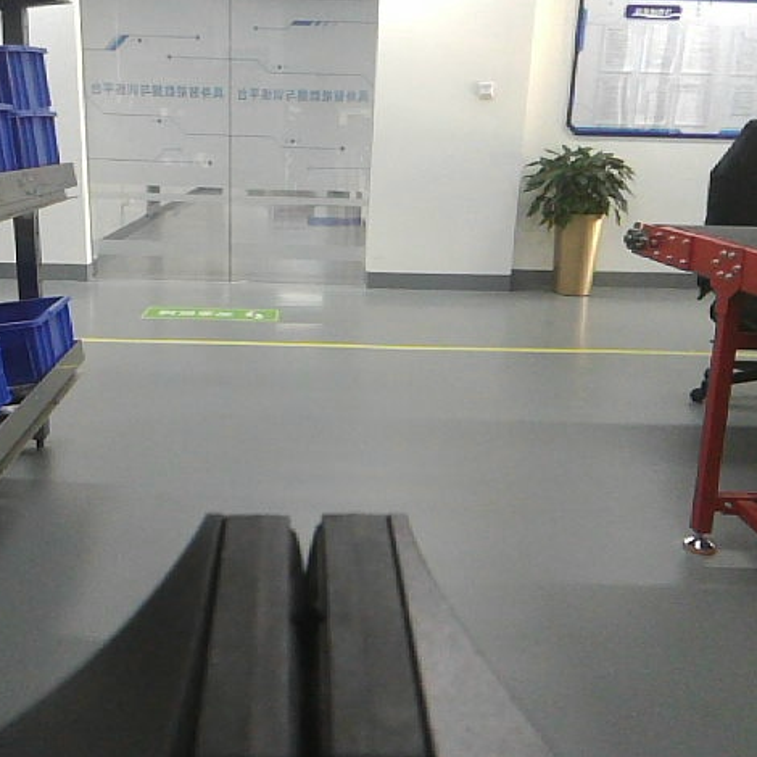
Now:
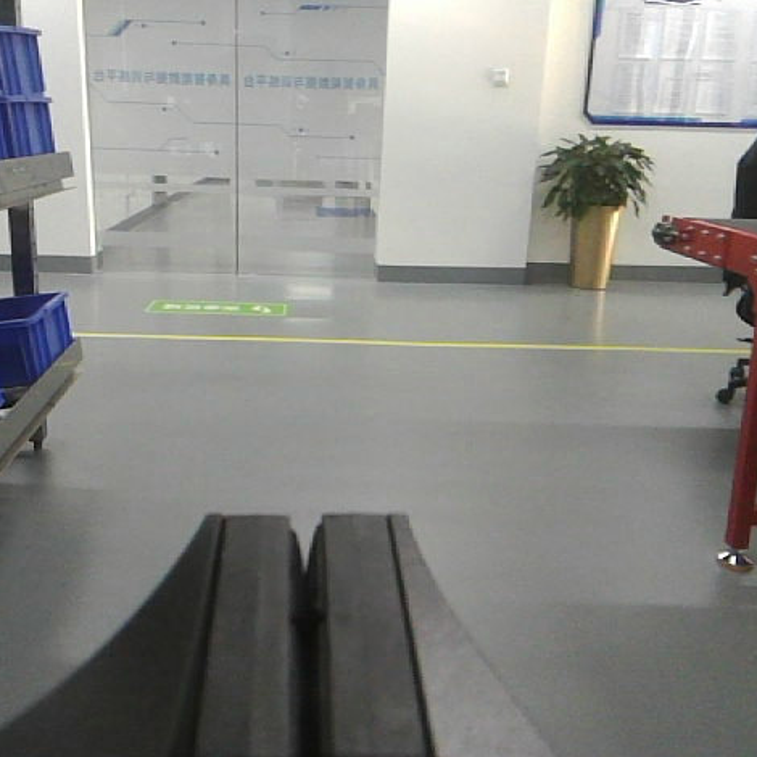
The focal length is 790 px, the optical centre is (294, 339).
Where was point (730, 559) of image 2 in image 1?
[695, 543]
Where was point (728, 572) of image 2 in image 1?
[694, 555]
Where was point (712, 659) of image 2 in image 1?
[676, 634]
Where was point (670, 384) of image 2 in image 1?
[648, 385]
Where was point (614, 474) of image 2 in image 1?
[591, 468]
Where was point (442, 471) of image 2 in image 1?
[427, 466]
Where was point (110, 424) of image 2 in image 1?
[109, 423]
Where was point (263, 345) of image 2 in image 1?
[256, 349]
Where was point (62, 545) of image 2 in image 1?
[66, 534]
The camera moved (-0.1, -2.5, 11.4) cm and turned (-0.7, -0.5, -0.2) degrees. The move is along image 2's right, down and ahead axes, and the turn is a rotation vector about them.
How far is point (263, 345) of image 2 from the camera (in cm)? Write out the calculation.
Match in image 1: (256, 349)
Lens distortion: small
Without the rotation = (256, 349) rotated by (0.7, 0.5, 0.2) degrees = (263, 339)
Shift in y = 339 − 345 = -6 px, too small to triangulate
Depth by eye ≈ 353.8 cm
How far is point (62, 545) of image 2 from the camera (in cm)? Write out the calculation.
Match in image 1: (66, 534)
Lens distortion: small
Without the rotation = (66, 534) rotated by (0.7, 0.5, 0.2) degrees = (73, 523)
Shift in y = 523 − 545 = -22 px
Pixels from centre = 523 − 339 = 184 px
Depth = (focal length × move down − pixels from centre × move ahead) ÷ shift = (790 × (-2.5) − 184 × 11.4) ÷ (-22) = (-1975 − 2097.6) ÷ (-22) = -4072.6 ÷ (-22) = 185.1 cm
